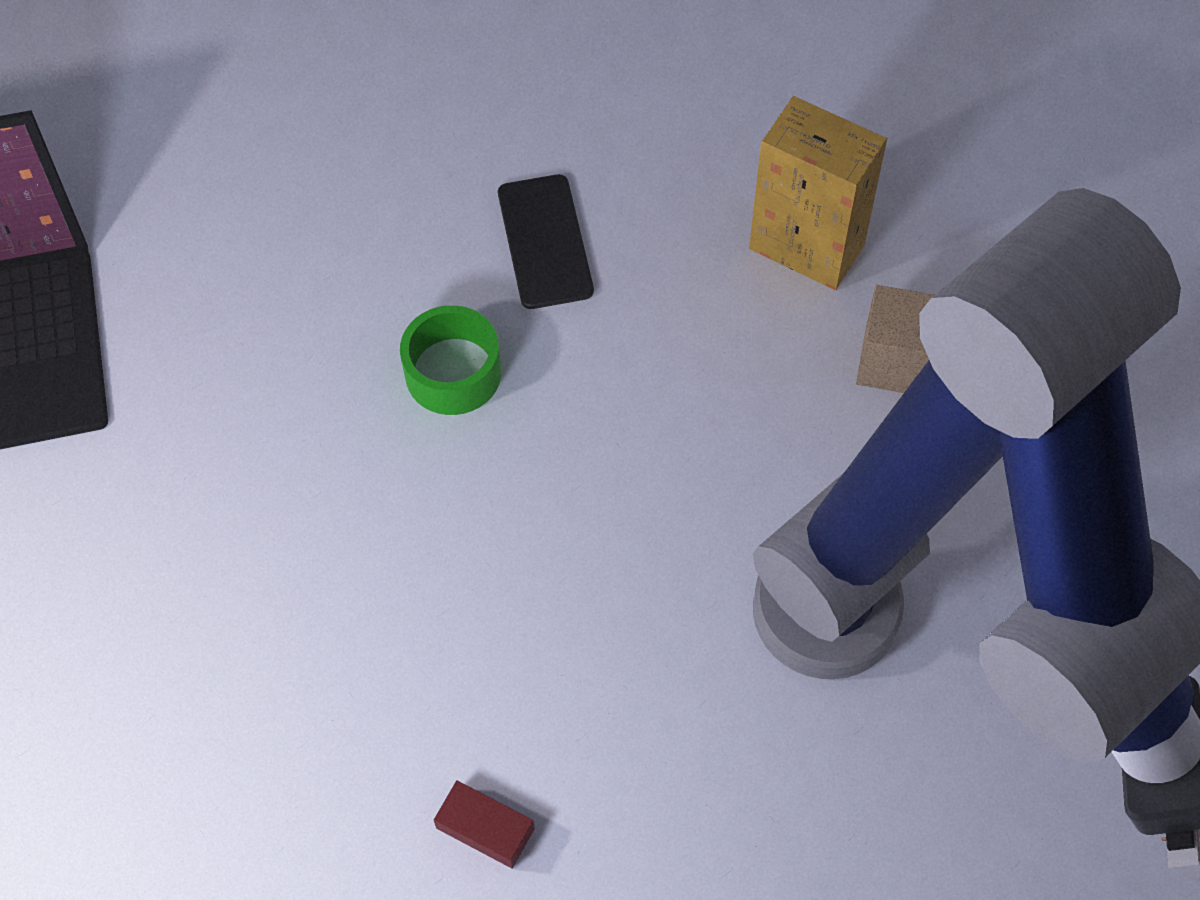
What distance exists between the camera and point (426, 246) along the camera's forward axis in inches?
70.01

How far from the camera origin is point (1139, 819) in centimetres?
116.3

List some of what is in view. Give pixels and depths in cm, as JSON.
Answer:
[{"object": "box", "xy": [815, 191], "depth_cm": 163.4}]

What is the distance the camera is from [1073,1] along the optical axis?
1.92 metres

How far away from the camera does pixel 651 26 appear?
1.91 metres

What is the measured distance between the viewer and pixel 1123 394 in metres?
1.01

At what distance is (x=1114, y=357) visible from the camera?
992 mm

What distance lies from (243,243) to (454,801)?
0.63 m

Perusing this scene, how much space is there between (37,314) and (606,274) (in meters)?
0.56

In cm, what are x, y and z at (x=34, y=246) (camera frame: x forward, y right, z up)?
(174.6, -55.5, 20.0)

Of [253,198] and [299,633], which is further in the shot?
[253,198]

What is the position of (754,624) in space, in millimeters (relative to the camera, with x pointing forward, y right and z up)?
(1587, 138, -156)

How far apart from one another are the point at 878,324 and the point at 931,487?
46.0 cm

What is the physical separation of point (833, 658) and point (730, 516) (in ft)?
0.58

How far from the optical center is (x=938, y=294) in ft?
3.28

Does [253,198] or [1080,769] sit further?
[253,198]

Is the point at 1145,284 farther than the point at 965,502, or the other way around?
the point at 965,502

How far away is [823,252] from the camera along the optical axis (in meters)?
1.71
